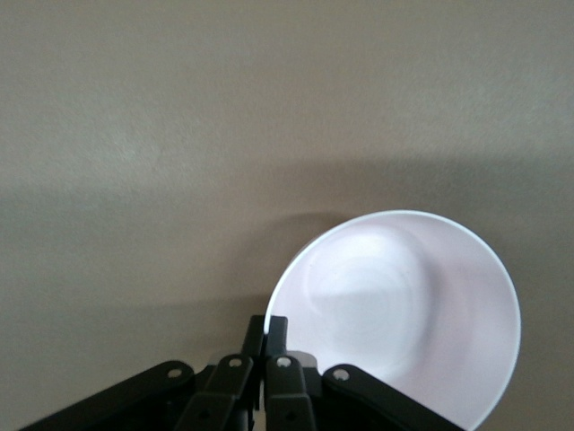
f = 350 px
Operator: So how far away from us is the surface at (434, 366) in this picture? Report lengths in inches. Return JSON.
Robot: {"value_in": 7.1}
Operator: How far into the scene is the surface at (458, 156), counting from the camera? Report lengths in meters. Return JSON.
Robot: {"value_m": 0.186}
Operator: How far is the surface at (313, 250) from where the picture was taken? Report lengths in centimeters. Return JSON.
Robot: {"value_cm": 18.2}
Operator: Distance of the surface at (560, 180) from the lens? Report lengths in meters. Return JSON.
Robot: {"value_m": 0.188}
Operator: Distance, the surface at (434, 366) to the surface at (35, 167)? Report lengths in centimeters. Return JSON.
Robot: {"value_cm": 23.5}
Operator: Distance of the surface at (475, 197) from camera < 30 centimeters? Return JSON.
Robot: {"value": true}
